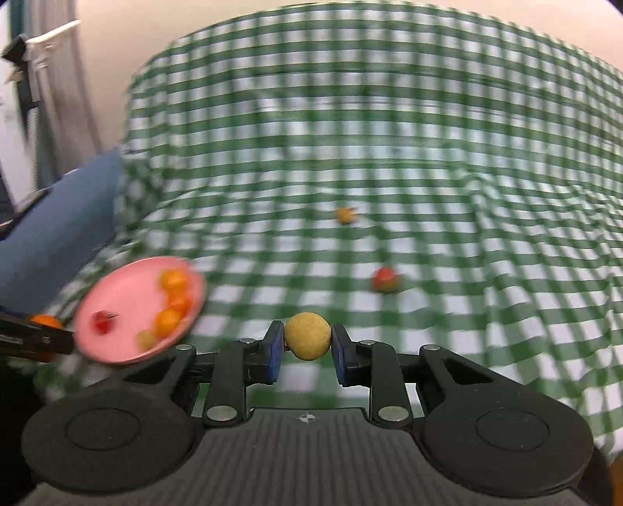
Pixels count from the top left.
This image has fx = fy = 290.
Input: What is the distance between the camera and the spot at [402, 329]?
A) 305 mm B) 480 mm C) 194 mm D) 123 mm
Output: A) 305 mm
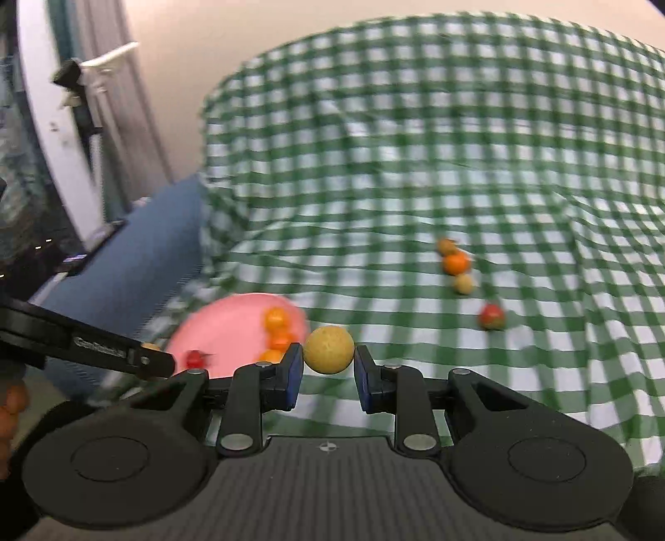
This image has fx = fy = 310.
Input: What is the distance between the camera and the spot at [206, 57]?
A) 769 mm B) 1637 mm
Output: A) 769 mm
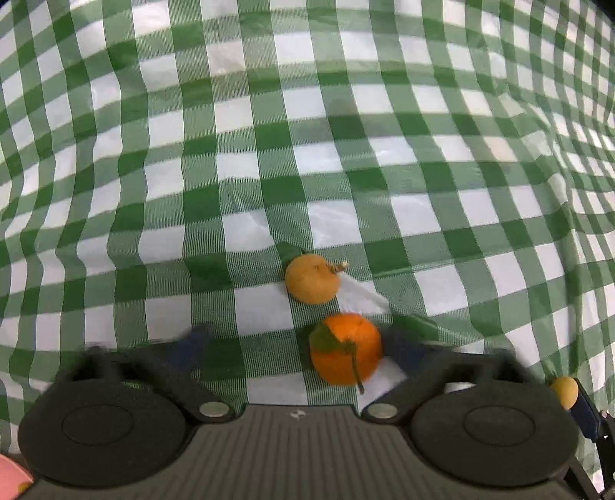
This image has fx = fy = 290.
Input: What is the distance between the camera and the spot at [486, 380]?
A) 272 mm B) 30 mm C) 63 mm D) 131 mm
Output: C) 63 mm
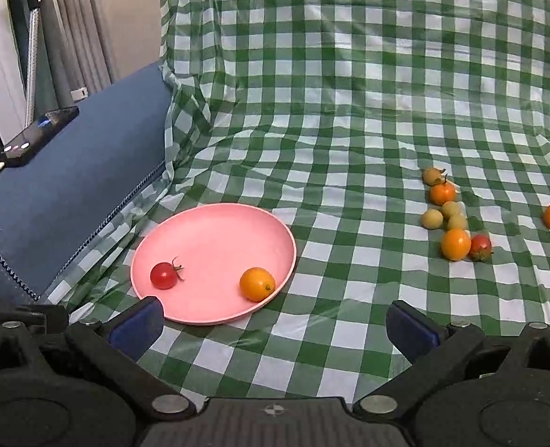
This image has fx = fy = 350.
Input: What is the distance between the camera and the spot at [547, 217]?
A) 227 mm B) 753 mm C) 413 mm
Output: C) 413 mm
